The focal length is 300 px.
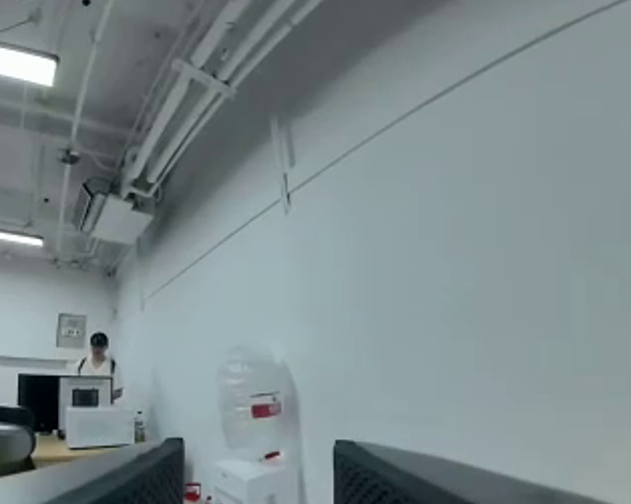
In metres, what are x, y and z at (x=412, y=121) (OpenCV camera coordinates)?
(0.393, -0.519, 1.199)

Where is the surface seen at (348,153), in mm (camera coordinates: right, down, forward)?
(158, -452, 1413)

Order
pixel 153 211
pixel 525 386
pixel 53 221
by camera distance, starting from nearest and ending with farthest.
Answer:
pixel 525 386
pixel 153 211
pixel 53 221

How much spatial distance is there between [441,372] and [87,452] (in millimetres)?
2107

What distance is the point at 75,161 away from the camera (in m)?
1.96

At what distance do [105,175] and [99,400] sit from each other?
2.33 metres

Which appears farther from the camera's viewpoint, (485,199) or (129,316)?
(129,316)

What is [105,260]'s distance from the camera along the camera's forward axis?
14.561ft

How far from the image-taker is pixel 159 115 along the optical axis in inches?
67.21

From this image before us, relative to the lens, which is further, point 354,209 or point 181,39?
point 181,39

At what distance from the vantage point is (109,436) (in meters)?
1.53

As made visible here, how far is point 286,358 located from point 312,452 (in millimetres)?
456

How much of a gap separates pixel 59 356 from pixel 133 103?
415.5 cm

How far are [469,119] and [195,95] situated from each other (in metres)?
1.56

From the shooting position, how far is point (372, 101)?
1.37m

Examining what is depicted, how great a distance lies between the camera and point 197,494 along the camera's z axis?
137.7cm

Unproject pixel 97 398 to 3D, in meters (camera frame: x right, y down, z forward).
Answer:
(-1.679, 1.121, 1.792)

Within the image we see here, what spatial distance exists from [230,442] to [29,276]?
199.82 inches

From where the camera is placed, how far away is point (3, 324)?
3.12 m

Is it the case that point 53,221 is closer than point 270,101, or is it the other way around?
point 270,101

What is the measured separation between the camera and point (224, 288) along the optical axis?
195.9 cm

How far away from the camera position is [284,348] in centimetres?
142.8

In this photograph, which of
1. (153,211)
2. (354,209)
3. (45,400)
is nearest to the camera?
(354,209)
